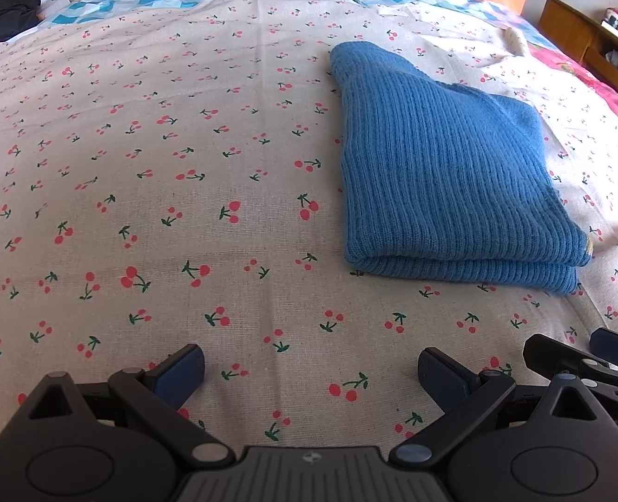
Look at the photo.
distance from camera to the sweater at pixel (443, 170) in mm? Format: JSON
Answer:
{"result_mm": 200}
How much extra distance from the camera does the bedsheet at pixel (146, 179) have compared with the surface at (72, 292) in mm? Format: JSON
Answer:
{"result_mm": 48}
Work out how far the surface at (292, 92) is from the camera's viewpoint. I need it in mm. Format: JSON
Answer:
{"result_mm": 287}
Looking at this photo, what's the depth of the surface at (26, 182) in mm? Format: JSON
Answer:
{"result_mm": 202}
i need the depth for the surface at (404, 299)
I need it in mm. Format: JSON
Answer:
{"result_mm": 181}
In this picture, how far from the camera is the surface at (120, 60) in mm? Format: JSON
Answer:
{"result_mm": 324}
What's the depth of the surface at (30, 192) in this frame in mm? Format: JSON
Answer:
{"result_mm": 196}
